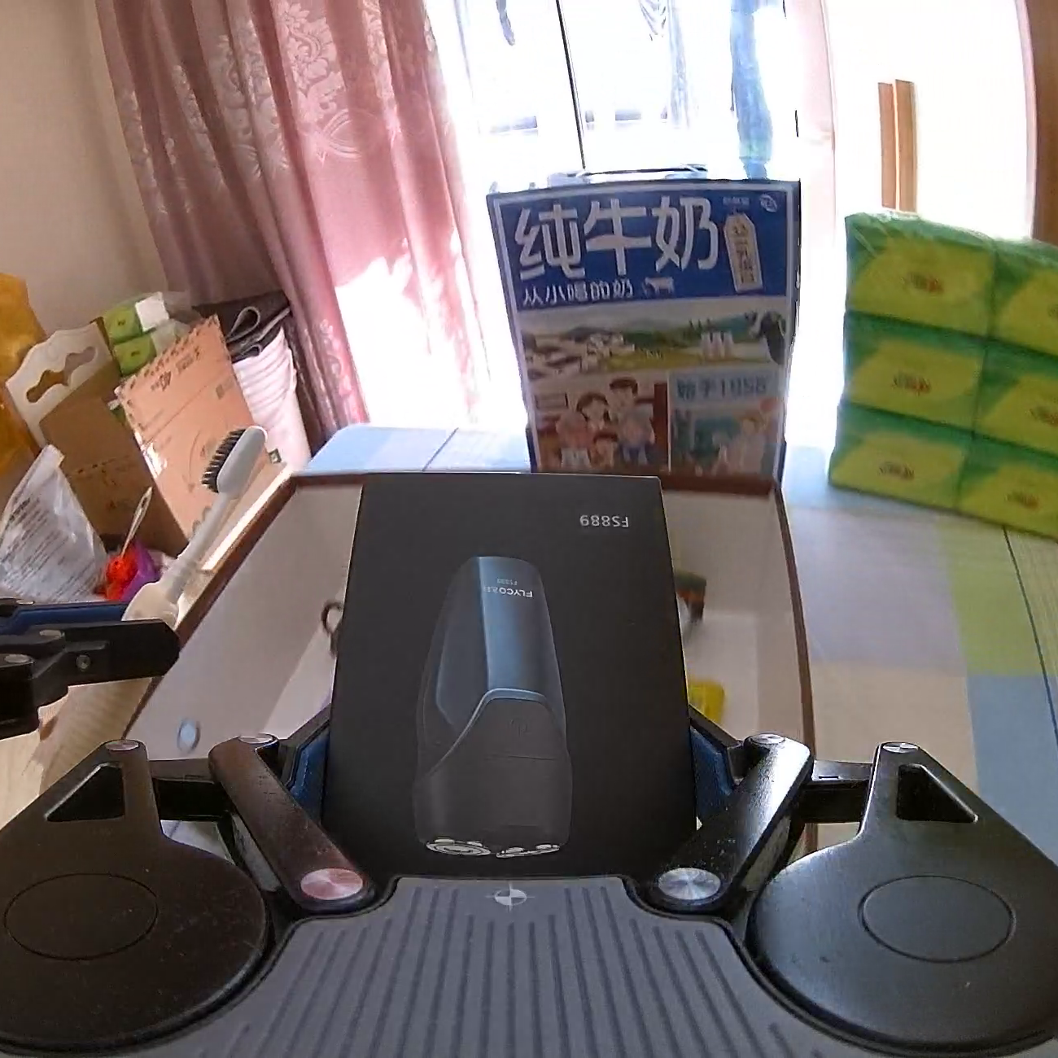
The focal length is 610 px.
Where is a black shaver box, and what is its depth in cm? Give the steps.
Position in the image: (511, 636)
Edge pixels: (335, 676), (683, 674)
Span in the image = √((683 − 335)² + (676 − 674)²) = 348 px
Actual span ≈ 7.0 cm
Depth = focal length × actual span / span in the image = 610 × 7.0 / 348 = 12.3 cm
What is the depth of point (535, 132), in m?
1.242
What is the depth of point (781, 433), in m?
0.472
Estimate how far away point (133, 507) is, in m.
1.040
